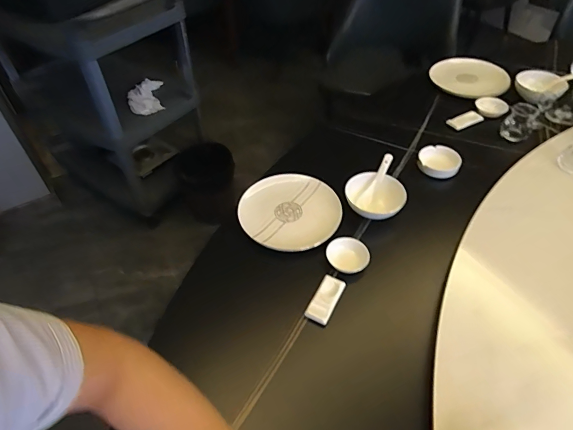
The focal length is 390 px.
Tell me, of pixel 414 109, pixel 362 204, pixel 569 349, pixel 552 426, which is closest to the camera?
pixel 552 426

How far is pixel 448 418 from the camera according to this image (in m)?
0.51

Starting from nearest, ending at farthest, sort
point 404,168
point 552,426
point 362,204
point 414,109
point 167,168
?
point 552,426
point 362,204
point 404,168
point 414,109
point 167,168

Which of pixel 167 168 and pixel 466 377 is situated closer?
pixel 466 377

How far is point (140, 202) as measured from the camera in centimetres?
180.4

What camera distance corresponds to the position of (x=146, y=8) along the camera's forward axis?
3.996 feet

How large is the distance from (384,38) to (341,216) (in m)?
1.44

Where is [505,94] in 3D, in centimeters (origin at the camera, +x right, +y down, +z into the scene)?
(57.0, -31.5, 105.9)

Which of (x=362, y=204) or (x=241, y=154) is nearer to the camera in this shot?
(x=362, y=204)

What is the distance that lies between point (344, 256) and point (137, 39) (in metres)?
1.10

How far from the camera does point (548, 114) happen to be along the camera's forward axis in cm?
103.1

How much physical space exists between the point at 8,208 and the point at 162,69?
1035 millimetres

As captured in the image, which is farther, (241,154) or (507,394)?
(241,154)

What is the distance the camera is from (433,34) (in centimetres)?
179.9

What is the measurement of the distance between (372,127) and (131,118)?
1.07 metres

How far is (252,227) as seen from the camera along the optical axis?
744 millimetres

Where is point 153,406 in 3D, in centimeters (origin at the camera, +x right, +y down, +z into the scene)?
(-11.8, 16.8, 33.1)

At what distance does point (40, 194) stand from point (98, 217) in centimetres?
33.5

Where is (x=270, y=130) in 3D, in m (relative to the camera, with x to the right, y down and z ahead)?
(-0.116, -0.571, 2.602)

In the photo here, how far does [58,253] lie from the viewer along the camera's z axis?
1.90m

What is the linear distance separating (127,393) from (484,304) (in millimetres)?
537

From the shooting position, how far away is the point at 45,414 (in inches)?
10.26

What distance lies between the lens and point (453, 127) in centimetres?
98.9
